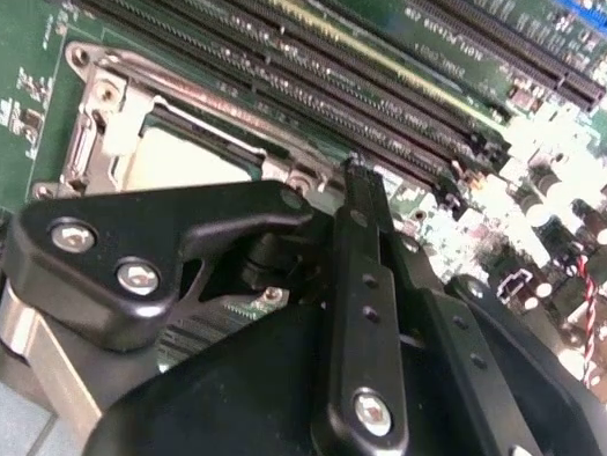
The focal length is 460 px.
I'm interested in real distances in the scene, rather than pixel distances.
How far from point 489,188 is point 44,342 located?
124 millimetres

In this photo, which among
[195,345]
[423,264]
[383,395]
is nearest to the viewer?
[383,395]

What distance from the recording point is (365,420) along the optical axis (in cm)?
6.5

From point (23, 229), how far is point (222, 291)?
46mm

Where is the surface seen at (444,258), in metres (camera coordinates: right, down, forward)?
(0.055, 0.012, 0.178)

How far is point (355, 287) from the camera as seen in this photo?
91mm

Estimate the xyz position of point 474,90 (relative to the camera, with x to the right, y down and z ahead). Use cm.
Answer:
(5.5, -4.4, 14.3)

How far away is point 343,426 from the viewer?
0.203 feet

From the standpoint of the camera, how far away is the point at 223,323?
200mm

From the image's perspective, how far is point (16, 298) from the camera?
0.074 metres

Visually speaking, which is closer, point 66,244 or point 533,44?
point 66,244

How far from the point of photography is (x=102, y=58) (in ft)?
0.473

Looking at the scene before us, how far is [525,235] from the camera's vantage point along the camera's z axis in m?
0.169

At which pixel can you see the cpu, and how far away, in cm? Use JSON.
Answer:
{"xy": [183, 160], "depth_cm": 15.4}

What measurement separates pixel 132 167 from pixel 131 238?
0.281ft

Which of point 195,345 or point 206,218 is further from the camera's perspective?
point 195,345

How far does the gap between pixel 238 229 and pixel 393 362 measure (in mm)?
44

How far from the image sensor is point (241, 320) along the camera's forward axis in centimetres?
19.9
